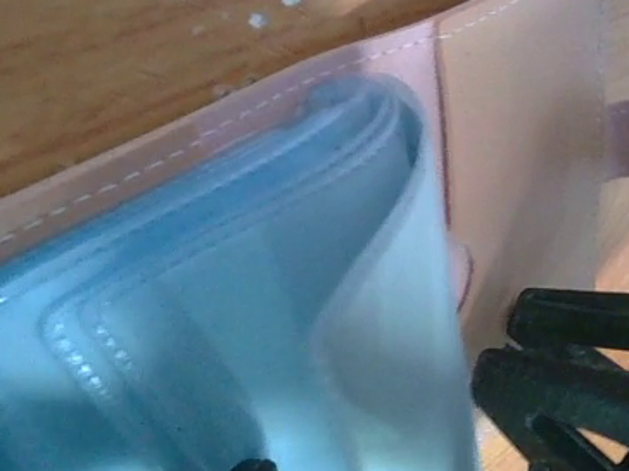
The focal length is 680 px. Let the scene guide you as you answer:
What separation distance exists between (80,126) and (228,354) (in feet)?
0.123

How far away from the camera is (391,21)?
10.8cm

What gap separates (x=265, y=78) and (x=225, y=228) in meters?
0.021

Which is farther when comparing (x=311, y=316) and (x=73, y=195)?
(x=311, y=316)

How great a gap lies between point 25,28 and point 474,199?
8.4 cm

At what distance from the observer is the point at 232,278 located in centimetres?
9.6

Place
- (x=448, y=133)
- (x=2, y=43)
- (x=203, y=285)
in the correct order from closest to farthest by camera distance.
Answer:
(x=2, y=43)
(x=203, y=285)
(x=448, y=133)

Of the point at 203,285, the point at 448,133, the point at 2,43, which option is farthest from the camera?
the point at 448,133

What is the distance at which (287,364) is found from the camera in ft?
0.347

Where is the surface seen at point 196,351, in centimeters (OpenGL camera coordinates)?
(-1.6, -1.6, -9.5)

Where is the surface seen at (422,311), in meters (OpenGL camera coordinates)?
(0.020, -0.014, -0.121)

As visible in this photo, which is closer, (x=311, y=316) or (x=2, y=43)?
(x=2, y=43)

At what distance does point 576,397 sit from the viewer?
0.391ft

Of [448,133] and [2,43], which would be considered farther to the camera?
[448,133]

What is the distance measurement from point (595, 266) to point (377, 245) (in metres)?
0.103

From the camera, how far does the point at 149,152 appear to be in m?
0.085

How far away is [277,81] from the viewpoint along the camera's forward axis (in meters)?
0.095

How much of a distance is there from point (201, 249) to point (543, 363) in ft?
0.235

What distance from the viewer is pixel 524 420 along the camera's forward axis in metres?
0.133

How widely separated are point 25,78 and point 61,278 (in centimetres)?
2.3

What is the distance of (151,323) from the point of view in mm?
90

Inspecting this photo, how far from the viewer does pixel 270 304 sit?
0.101 m

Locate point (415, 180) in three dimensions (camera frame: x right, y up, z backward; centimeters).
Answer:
(1.7, 0.9, -11.1)
